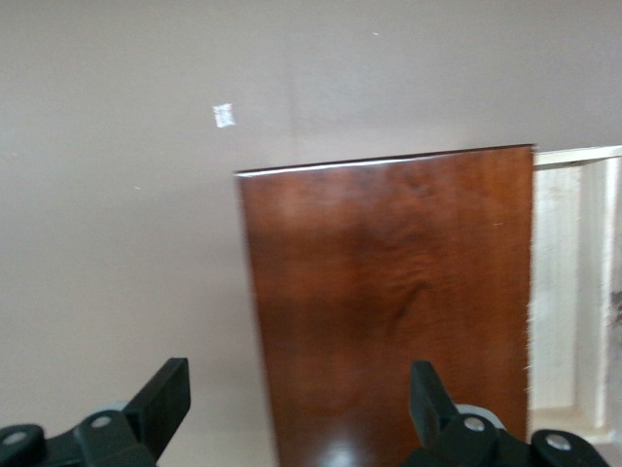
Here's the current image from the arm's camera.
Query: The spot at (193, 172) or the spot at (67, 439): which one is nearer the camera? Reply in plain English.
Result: The spot at (67, 439) is nearer the lens.
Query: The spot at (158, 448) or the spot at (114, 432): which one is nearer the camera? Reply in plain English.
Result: The spot at (114, 432) is nearer the lens.
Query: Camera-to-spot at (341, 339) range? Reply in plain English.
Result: It's about 35.5 cm away.
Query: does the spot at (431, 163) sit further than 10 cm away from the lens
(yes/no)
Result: yes
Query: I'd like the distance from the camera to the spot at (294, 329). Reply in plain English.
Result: Roughly 35.5 cm from the viewpoint.
